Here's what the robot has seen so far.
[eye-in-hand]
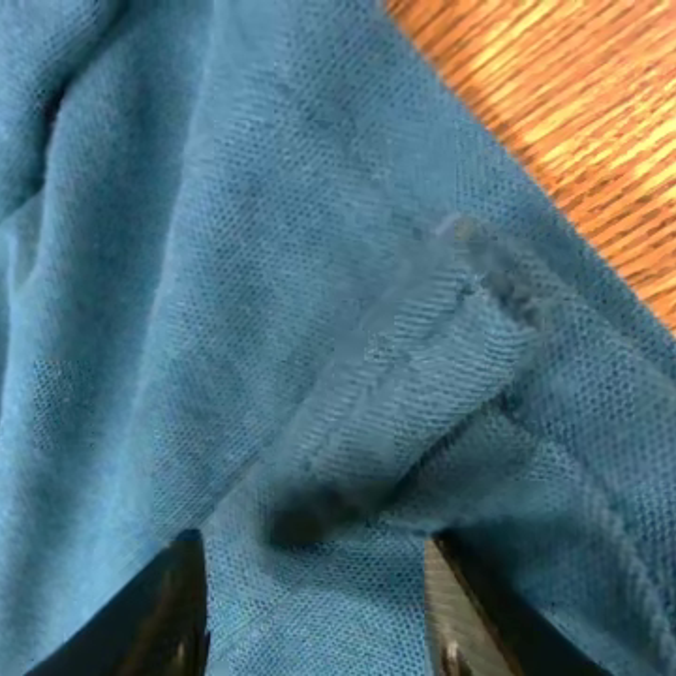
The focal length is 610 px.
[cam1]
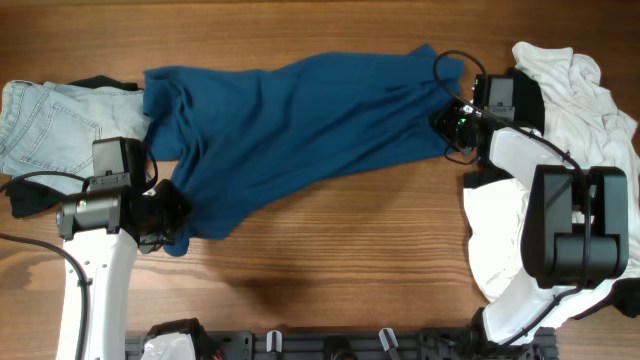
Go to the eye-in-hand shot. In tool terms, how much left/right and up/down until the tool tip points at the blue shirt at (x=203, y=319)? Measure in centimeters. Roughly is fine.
That's 2 cm to the left and 3 cm up.
